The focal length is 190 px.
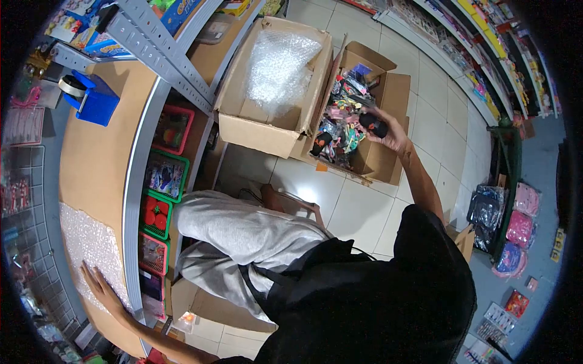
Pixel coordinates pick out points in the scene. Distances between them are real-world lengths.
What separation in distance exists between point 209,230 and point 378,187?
1010 mm

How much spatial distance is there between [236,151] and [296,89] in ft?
1.574

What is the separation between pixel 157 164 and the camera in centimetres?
45.7

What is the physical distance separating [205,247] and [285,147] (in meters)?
0.434

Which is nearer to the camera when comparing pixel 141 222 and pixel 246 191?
pixel 141 222

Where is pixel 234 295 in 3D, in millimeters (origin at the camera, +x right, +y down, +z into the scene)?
(-151, 329, 470)

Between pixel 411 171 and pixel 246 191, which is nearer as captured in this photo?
pixel 411 171

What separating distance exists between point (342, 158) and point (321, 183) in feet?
3.322

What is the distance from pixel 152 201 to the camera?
0.469 m

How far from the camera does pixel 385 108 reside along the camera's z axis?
486 mm

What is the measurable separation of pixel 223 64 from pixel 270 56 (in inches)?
5.70

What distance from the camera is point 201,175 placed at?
0.776 m

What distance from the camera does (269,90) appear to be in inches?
21.35

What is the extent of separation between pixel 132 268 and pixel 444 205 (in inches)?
74.32

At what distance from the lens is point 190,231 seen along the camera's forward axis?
1.436ft

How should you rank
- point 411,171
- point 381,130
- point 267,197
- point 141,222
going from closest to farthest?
point 411,171, point 381,130, point 141,222, point 267,197

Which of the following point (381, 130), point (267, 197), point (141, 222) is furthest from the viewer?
point (267, 197)

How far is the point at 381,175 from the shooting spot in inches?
20.35

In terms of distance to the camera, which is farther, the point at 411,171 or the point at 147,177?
the point at 147,177

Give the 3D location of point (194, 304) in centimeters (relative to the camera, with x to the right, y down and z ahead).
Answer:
(-47.0, 61.8, 73.8)

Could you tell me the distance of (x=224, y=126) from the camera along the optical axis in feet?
1.424

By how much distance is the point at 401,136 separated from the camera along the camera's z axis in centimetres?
41.5

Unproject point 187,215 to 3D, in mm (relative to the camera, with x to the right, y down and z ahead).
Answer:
(-260, 80, 442)
